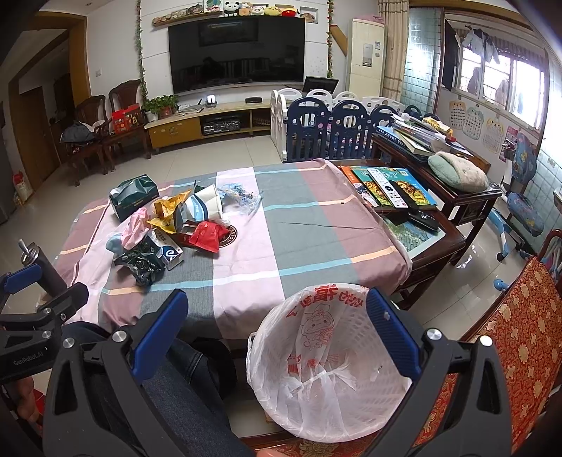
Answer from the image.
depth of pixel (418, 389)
about 0.04 metres
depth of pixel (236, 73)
about 2.11 metres
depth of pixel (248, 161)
about 1.90 metres
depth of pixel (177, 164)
about 1.93 metres
